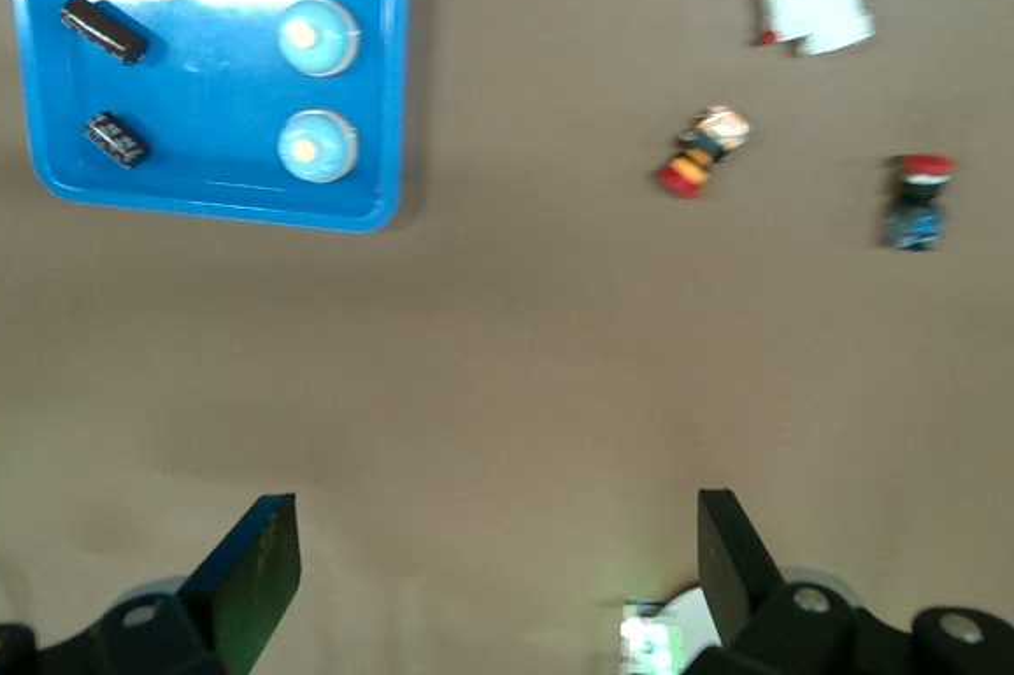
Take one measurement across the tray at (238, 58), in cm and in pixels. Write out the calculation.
Real span ~ 33.2 cm
Edges: (18, 38), (404, 74)
Apparent span = sqrt((404 - 18)**2 + (74 - 38)**2) = 388 px
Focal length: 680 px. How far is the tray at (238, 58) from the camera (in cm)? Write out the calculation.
Depth = focal length * real span / apparent span = 680 * 33.2 / 388 = 58.2 cm
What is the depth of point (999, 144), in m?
0.574
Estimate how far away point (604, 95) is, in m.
0.585
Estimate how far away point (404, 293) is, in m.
0.650
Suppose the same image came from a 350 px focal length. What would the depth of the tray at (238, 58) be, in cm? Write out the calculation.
Depth = focal length * real span / apparent span = 350 * 33.2 / 388 = 29.9 cm
